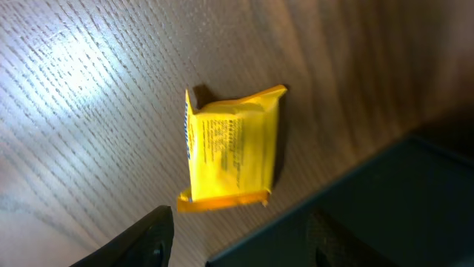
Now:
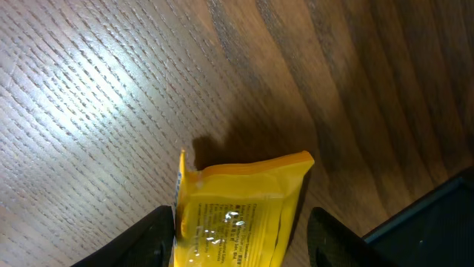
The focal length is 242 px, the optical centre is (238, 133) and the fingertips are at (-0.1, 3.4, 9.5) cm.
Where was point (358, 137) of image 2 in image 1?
[339, 92]
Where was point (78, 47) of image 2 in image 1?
out of view
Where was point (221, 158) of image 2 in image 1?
[216, 99]
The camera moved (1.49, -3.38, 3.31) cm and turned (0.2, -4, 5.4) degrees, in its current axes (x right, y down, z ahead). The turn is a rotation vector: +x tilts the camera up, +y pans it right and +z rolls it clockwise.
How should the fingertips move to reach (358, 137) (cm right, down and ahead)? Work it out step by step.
In image 1: (339, 92)
Lens distortion: small
Without the rotation = (339, 92) rotated by (-0.2, 4, -5.4) degrees = (355, 81)
Shift in y = 81 - 137 = -56 px
Pixels from centre = 81 - 133 = -52 px
Depth = (focal length * move down - pixels from centre * move ahead) / shift = (242 * (-3.38) - (-52) * 3.31) / (-56) = (-817.96 - (-172.12)) / (-56) = -645.84 / (-56) = 11.5 cm
Right of the camera = (x - centre x) * depth / focal length = (358 - 238) * 11.5 / 242 = 5.7 cm
Down from the camera = (y - centre y) * depth / focal length = (137 - 133) * 11.5 / 242 = 0.2 cm
Offset = (right, down, depth) - fingertips = (5.7, 0.2, 11.5) - (-0.1, 3.4, 9.5) = (5.8, -3.2, 2.0) cm
Would the fingertips close on that exact spot? no
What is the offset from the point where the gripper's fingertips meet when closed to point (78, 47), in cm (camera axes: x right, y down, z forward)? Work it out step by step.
In image 1: out of view, so can't triangulate
Depth: about 9.5 cm
Right of the camera = (x - centre x) * depth / focal length = (78 - 238) * 9.5 / 242 = -6.3 cm
Down from the camera = (y - centre y) * depth / focal length = (47 - 133) * 9.5 / 242 = -3.4 cm
Offset = (right, down, depth) - fingertips = (-6.3, -3.4, 9.5) - (-0.1, 3.4, 9.5) = (-6.2, -6.8, 0.0) cm
Would the fingertips close on that exact spot? no
